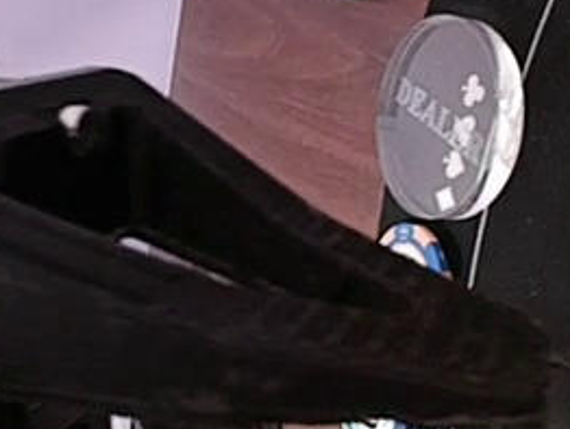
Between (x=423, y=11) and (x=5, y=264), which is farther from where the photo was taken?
(x=423, y=11)

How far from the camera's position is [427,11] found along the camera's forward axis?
229 mm

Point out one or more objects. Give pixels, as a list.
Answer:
- clear dealer disc [457, 118]

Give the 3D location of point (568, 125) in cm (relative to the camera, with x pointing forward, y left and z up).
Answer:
(17.5, -7.1, 2.1)

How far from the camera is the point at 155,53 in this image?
21.68 inches

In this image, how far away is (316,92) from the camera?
30.6cm

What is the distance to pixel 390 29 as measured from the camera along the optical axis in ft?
0.834

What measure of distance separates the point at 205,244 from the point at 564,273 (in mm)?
109

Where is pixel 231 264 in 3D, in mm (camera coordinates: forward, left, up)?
(102, 7, -7)

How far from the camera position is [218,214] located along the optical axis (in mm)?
100

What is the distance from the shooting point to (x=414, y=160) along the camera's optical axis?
22.1 centimetres

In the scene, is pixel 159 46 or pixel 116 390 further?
pixel 159 46

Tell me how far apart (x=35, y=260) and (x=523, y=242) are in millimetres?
149

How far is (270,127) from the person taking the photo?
0.345 metres

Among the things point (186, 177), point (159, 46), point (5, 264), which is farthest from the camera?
point (159, 46)

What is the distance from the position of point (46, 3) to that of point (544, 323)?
0.447 metres

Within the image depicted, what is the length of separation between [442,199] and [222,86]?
22.1cm

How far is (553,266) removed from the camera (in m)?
0.179
